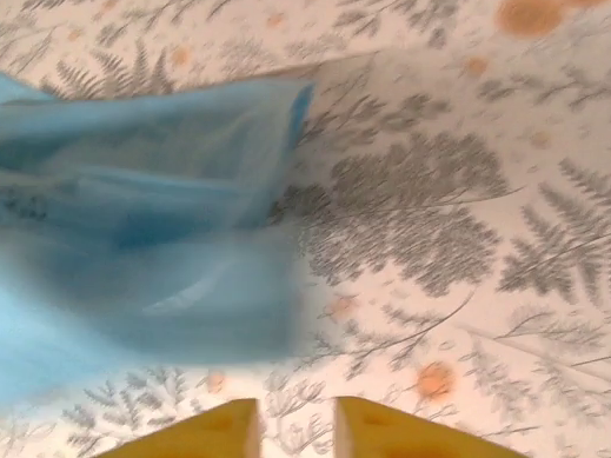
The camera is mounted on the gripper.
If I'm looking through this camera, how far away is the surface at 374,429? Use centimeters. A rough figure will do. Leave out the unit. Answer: 7
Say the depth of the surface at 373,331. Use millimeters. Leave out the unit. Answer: 270
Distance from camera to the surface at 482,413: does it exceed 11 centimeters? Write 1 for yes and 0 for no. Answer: 1
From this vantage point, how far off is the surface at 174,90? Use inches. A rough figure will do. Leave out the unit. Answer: 14
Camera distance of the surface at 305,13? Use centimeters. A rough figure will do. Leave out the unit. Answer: 35
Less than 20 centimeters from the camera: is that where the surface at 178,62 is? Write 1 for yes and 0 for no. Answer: 0
